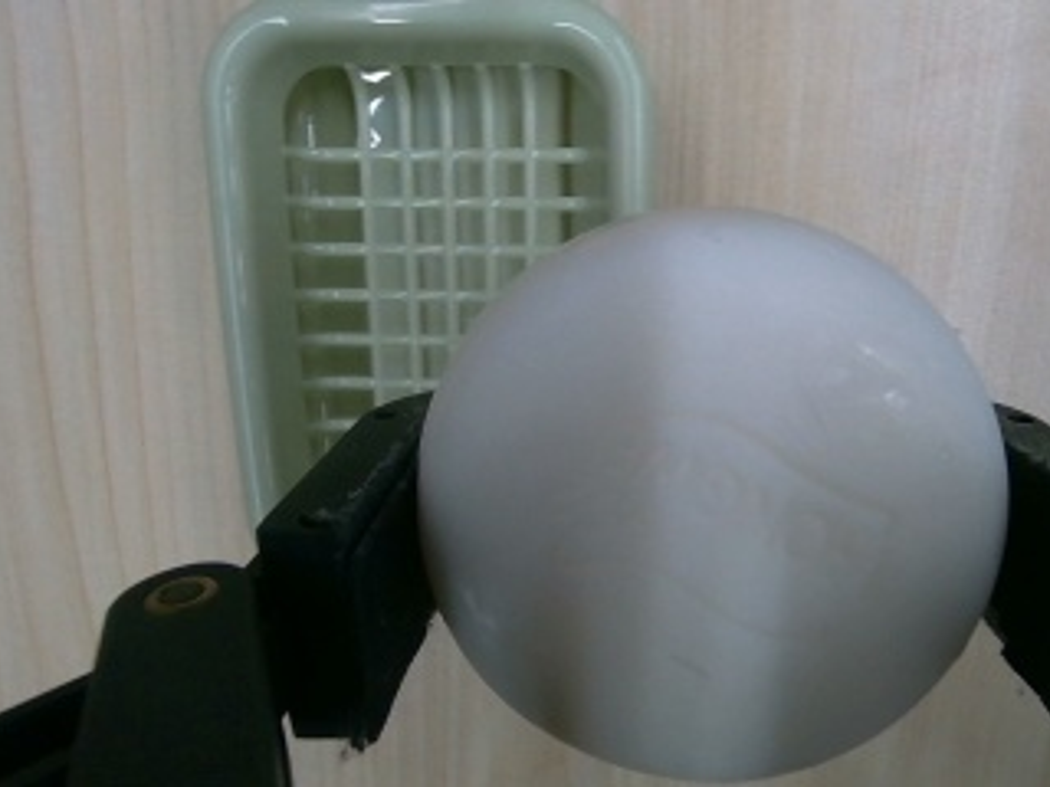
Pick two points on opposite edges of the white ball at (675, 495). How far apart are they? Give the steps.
Real span ≈ 6.2 cm
Opposite edges: (421, 495), (1005, 495)
Apparent span = 1005 − 421 = 584 px
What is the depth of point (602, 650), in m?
0.07
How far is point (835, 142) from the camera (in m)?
0.16
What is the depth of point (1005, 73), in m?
0.15
